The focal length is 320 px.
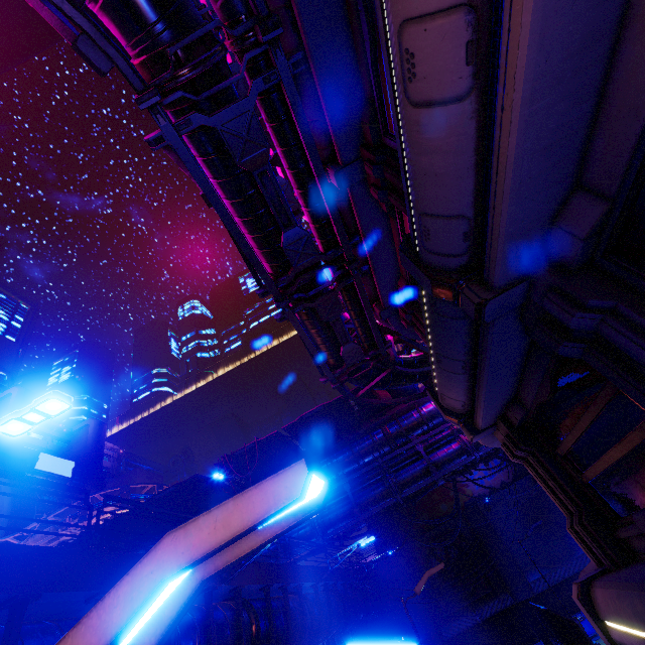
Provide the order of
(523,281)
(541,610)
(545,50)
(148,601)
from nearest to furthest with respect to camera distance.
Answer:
(148,601) < (545,50) < (523,281) < (541,610)

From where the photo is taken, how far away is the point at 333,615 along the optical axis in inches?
603

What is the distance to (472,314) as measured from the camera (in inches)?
168

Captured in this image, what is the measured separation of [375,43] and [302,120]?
1.64 metres

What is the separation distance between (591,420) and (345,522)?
683 inches

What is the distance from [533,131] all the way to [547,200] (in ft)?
2.83

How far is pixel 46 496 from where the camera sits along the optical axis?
5616 cm

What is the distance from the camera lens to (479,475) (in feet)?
96.4

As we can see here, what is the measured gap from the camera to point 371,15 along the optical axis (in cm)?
504

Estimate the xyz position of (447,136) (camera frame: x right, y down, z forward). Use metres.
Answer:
(1.18, -1.75, 3.03)

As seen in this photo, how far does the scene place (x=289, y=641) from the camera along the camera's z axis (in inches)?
449

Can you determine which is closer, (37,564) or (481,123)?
(481,123)

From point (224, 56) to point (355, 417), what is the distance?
18.2 meters

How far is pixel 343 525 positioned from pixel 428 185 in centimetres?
1971

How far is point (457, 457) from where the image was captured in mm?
18797

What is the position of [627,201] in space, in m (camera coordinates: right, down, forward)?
(2.72, -1.08, 2.88)

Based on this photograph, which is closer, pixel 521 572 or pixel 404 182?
pixel 404 182

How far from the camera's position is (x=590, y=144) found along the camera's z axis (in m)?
2.86

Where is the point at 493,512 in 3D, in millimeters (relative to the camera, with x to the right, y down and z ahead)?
(13532, 15049, 25547)

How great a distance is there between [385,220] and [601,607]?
852 centimetres

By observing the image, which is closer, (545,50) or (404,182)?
(545,50)

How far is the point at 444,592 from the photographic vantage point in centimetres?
2445

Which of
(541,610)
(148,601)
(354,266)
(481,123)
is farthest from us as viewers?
(541,610)
